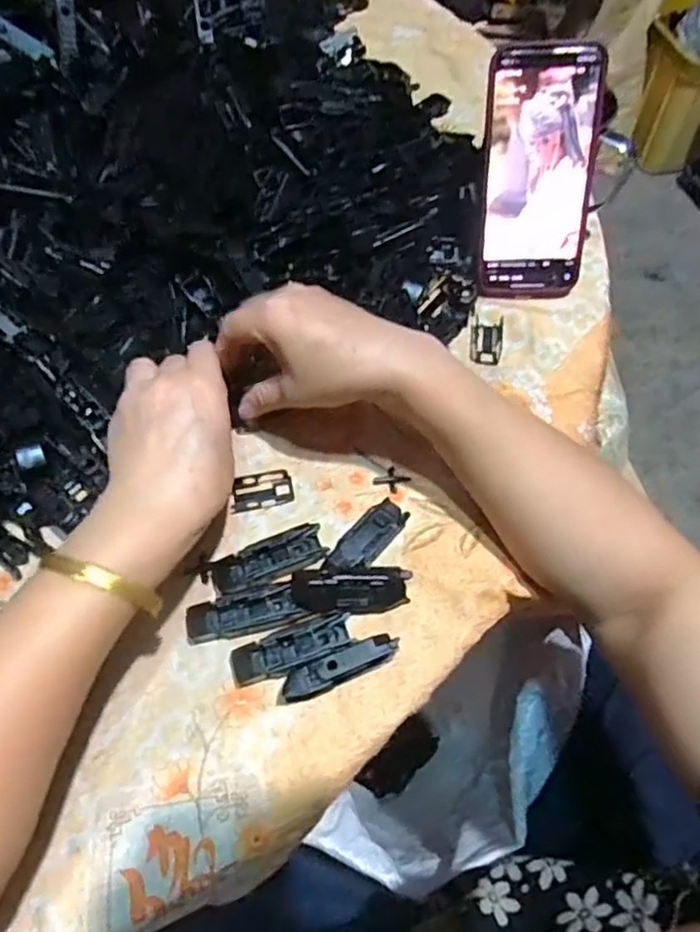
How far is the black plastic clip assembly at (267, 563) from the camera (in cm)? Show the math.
Edge pixels: (212, 582), (318, 539)
Real size across the line of sight ≈ 6.9 cm
Apparent size = √((318 − 212)² + (582 − 539)²) = 114 px
Focal length ≈ 610 px
Depth = focal length × real size ÷ apparent size = 610 × 6.9 ÷ 114 = 36.9 cm
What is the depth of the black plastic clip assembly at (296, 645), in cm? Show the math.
Edge pixels: (232, 673), (346, 628)
Real size across the line of sight ≈ 6.7 cm
Apparent size = √((346 − 232)² + (673 − 628)²) = 123 px
Depth = focal length × real size ÷ apparent size = 610 × 6.7 ÷ 123 = 33.2 cm
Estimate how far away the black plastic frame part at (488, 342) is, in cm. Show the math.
Edge pixels: (487, 318), (484, 366)
Real size across the line of sight ≈ 3.6 cm
Apparent size = √((487 − 484)² + (366 − 318)²) = 48 px
Depth = focal length × real size ÷ apparent size = 610 × 3.6 ÷ 48 = 45.8 cm
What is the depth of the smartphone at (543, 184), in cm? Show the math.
Edge pixels: (550, 40), (531, 299)
Real size across the line of sight ≈ 18.7 cm
Apparent size = √((550 − 531)² + (299 − 40)²) = 260 px
Depth = focal length × real size ÷ apparent size = 610 × 18.7 ÷ 260 = 43.9 cm
